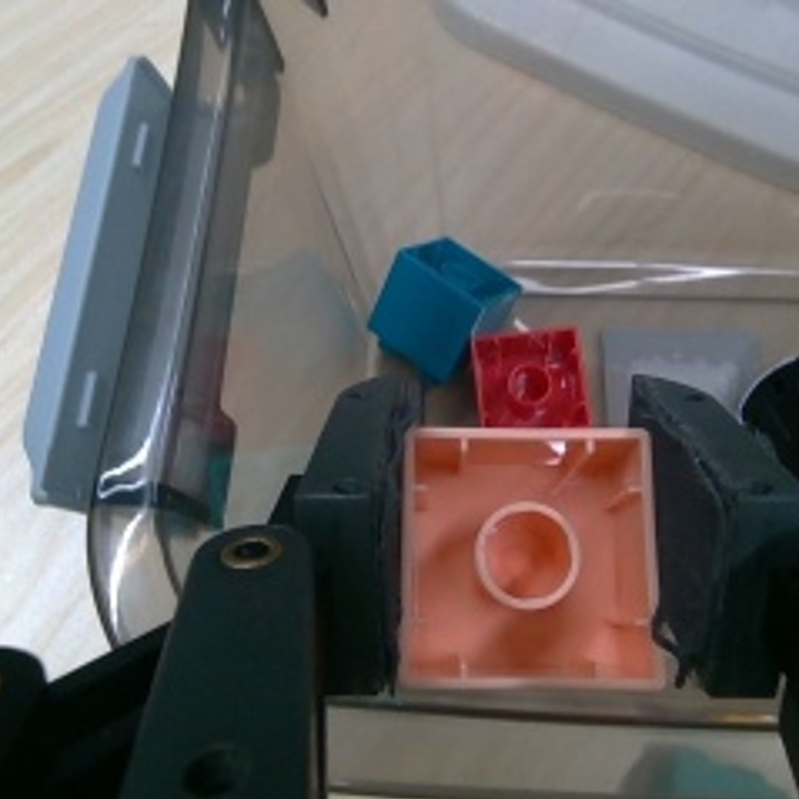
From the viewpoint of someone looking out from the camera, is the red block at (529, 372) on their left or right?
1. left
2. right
2

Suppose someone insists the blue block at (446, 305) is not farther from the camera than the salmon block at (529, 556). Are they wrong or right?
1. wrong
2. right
1

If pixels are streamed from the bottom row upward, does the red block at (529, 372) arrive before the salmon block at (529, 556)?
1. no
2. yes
1

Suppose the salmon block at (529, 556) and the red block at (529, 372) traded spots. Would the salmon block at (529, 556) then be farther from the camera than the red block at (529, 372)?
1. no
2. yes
2

